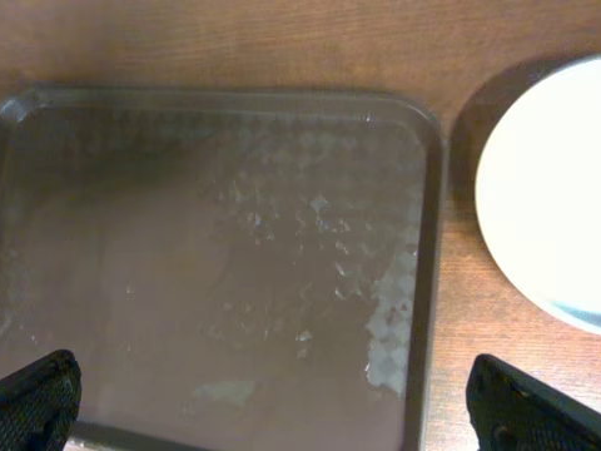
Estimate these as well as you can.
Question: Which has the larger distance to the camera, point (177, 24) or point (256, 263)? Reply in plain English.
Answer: Point (177, 24) is the farther one.

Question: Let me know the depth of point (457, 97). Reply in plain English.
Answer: Point (457, 97) sits about 33.0 centimetres away.

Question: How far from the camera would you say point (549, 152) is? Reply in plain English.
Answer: The camera is 31.1 centimetres from point (549, 152).

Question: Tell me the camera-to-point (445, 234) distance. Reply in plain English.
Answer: 31.1 centimetres from the camera.

